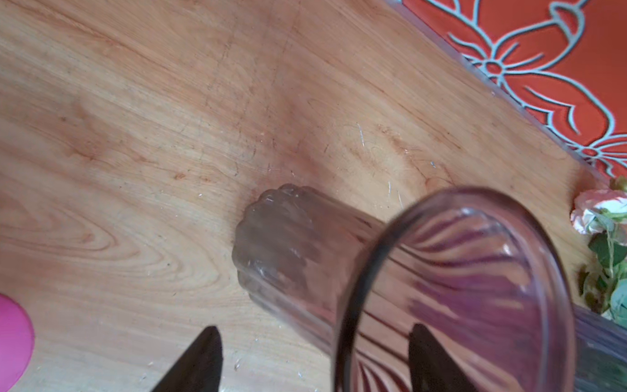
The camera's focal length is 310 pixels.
When the spot at 73,248 and the spot at 417,16 are compared by camera distance, the farther is the spot at 417,16.
From the viewpoint of this photo, the spot at 363,149 is 330 mm away.
The estimated depth of the spot at 465,2 from the camera is 335 mm.
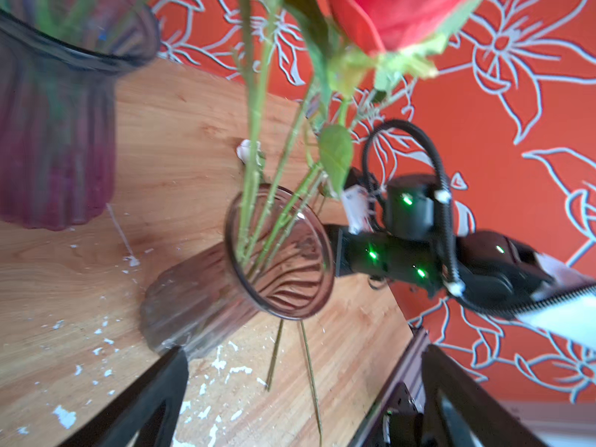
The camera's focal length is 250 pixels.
When the spot at 418,390 and the spot at 272,382 are compared by camera distance, the farther is the spot at 418,390.
From the viewpoint of this photo, the spot at 202,364 is 312 mm away.
The estimated depth of the spot at 412,95 from the camera is 641 mm.
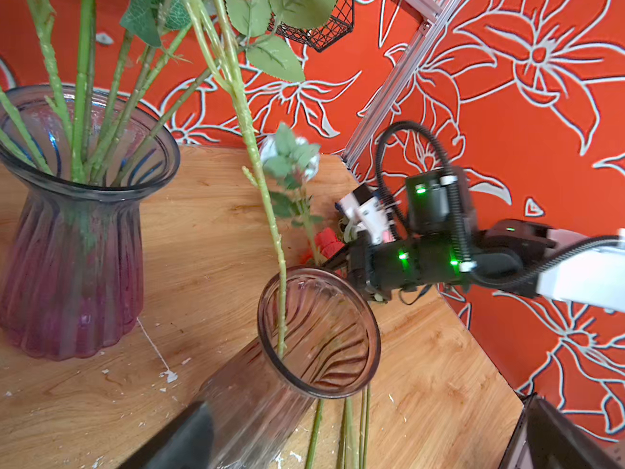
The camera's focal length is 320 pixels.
When the spot at 416,460 and the spot at 549,70 are compared by camera distance, the farther is the spot at 549,70.
From the viewpoint of this photo, the spot at 464,251 is 320 mm away.
The estimated depth of the spot at 5,371 from the camera is 332 mm.
